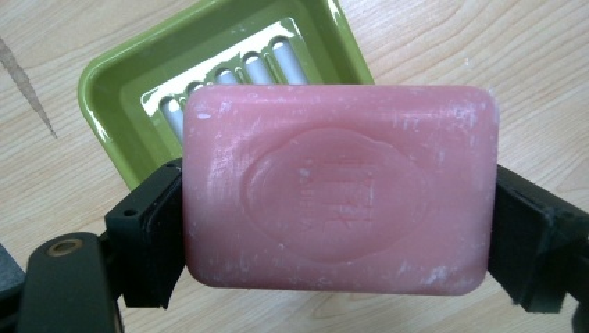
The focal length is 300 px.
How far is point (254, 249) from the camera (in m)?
0.07
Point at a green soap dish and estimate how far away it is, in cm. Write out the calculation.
Position in the image: (111, 90)
Edge pixels: (91, 128), (344, 16)
Size in the image = √((344 - 91)² + (128 - 16)²) = 277 px
True size ≈ 12.7 cm
Depth = focal length × true size / size in the image = 300 × 12.7 / 277 = 13.8 cm
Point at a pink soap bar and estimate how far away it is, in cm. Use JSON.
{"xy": [341, 188], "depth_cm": 7.0}
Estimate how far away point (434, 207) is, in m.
0.07
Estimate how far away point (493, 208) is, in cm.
7.5
